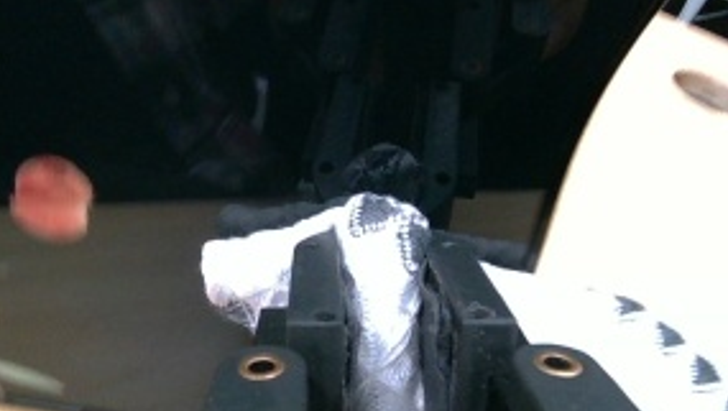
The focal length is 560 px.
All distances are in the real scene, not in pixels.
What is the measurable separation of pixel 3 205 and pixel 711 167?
32.1 centimetres

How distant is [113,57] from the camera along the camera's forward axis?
95mm

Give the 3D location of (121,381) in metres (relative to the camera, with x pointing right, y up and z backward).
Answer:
(-0.066, -0.048, -0.145)

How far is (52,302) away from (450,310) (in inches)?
3.99

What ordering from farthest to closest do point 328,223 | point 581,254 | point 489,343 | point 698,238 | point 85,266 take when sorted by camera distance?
point 698,238
point 581,254
point 85,266
point 328,223
point 489,343

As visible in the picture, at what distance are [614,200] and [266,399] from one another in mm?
243

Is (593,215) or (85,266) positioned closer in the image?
(85,266)

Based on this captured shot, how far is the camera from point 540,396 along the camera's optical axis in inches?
2.44

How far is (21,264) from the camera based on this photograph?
0.399ft

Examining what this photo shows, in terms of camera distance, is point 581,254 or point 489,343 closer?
point 489,343

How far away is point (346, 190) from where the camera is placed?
94mm

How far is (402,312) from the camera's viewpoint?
89mm

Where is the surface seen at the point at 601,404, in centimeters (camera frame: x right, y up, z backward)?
(2.6, -2.2, -6.1)

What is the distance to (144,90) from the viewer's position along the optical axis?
9.9cm

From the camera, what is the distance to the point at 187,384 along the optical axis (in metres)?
0.144

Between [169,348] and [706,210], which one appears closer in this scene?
[169,348]

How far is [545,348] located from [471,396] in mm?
12

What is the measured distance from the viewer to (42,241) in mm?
118

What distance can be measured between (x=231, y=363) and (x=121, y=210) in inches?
2.41

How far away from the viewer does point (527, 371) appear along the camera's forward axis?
0.217ft

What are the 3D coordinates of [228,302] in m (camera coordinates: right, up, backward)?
(-0.025, -0.018, -0.100)

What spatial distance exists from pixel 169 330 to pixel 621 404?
100 mm

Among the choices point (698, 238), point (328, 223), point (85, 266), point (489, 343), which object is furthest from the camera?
point (698, 238)
